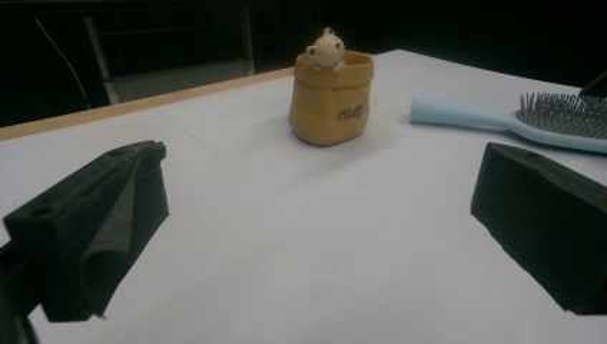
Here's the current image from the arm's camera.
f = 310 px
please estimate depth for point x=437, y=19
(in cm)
Somewhere near 79.7 cm.
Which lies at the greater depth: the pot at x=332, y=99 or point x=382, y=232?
Farther: the pot at x=332, y=99
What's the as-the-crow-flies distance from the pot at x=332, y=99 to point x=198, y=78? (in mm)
Roughly 1587 mm.
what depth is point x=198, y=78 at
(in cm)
Point x=198, y=78 sits about 168.2 cm away.
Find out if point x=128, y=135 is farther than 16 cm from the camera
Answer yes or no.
Yes
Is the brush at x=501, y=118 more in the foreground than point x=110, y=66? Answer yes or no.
Yes
